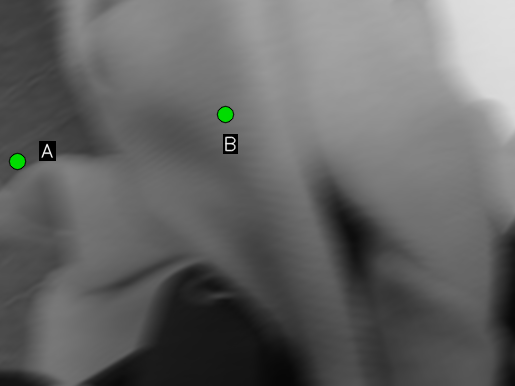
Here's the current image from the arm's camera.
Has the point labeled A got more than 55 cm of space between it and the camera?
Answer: No.
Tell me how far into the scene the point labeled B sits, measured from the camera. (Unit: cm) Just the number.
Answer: 7.3
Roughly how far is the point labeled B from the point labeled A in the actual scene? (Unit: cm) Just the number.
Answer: 32.4
